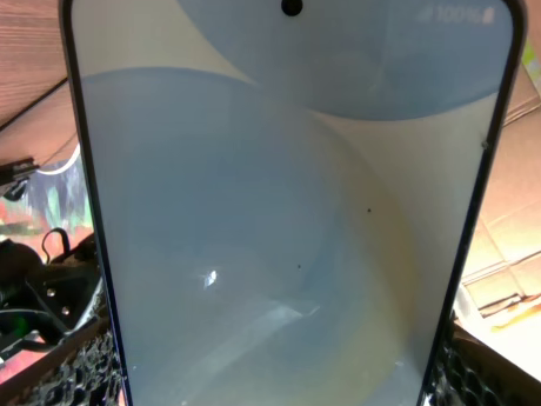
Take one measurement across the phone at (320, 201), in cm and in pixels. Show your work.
Real span: about 7.6 cm
Edges: (91, 201), (480, 201)
Span in the image = 480 - 91 = 389 px
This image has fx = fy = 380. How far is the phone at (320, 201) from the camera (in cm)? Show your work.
Distance = focal length * real span / span in the image = 380 * 7.6 / 389 = 7.4 cm
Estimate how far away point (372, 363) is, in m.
0.088
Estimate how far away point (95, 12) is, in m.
0.062
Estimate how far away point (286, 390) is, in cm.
9.2
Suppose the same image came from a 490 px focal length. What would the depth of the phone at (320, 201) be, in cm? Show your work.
Distance = focal length * real span / span in the image = 490 * 7.6 / 389 = 9.6 cm
